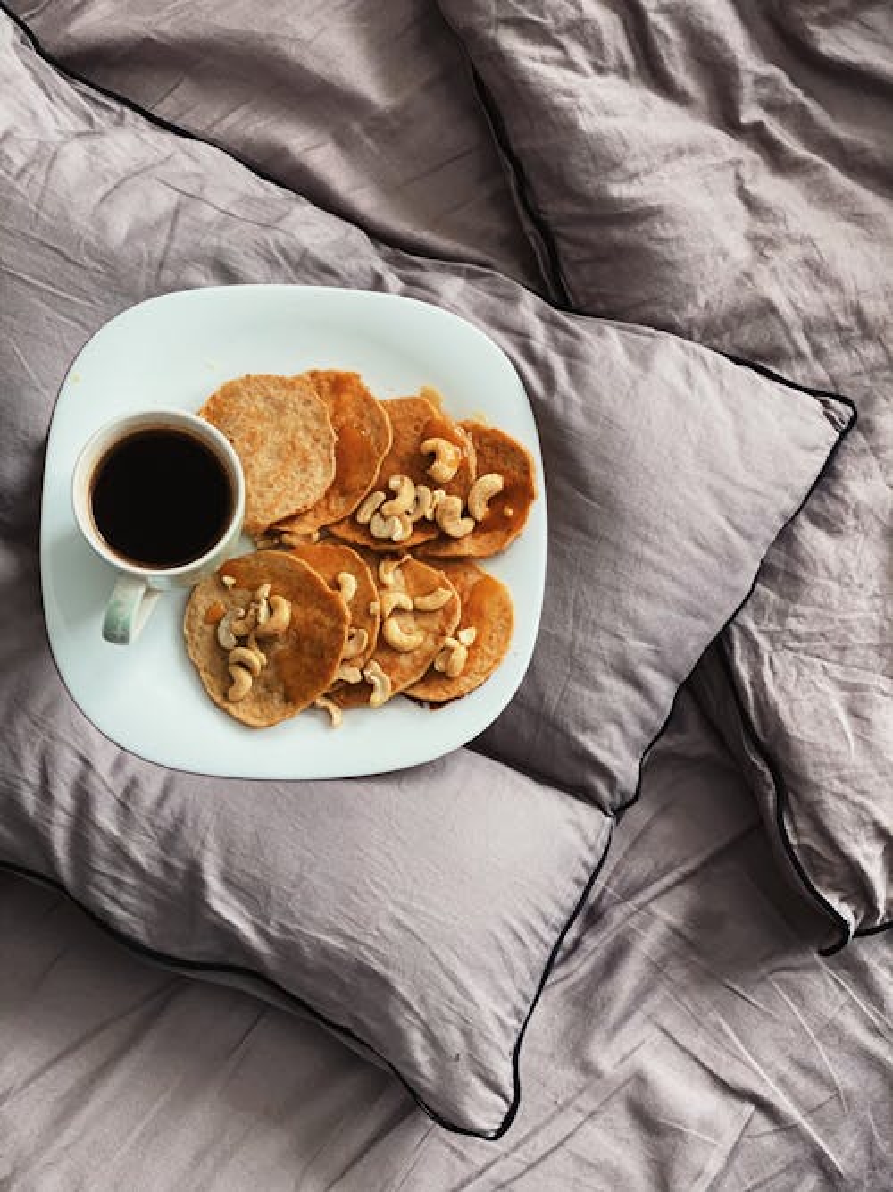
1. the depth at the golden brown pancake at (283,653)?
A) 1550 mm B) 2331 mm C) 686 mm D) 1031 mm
D
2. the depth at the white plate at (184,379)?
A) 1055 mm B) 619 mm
A
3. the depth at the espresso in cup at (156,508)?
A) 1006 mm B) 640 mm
A
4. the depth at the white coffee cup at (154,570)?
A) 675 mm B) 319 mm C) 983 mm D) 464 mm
C
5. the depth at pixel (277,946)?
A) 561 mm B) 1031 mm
B
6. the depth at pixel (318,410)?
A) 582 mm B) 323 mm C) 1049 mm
C
